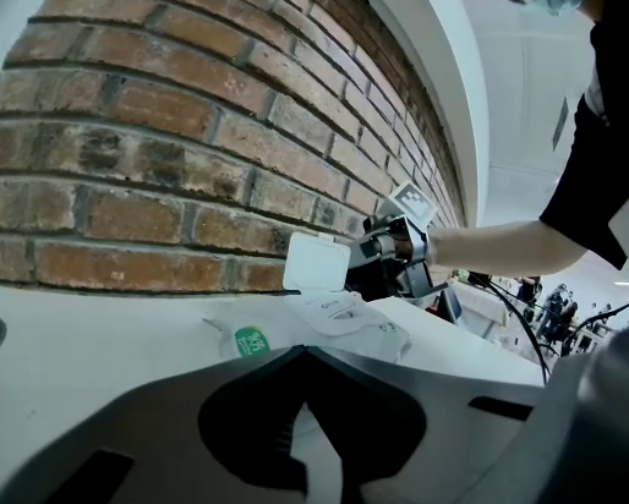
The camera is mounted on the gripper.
For this image, is the spot at 179,334 less than 30 cm away from the camera?
[A] No
[B] Yes
B

For this image, is the spot at 151,242 less than 40 cm away from the camera?
[A] No
[B] Yes
B

For this image, is the spot at 211,308 less than 30 cm away from the camera?
[A] No
[B] Yes
B

For this image, is the spot at 354,100 less than 20 cm away from the camera?
[A] Yes
[B] No
B

For this image, is the spot at 401,241 less than 45 cm away from the camera?
[A] Yes
[B] No
A

For this image, is the spot at 364,165 less than 20 cm away from the camera?
[A] No
[B] Yes
A

Looking at this photo, what's the depth of the spot at 460,295?
[A] 67.0 cm
[B] 146.9 cm
B

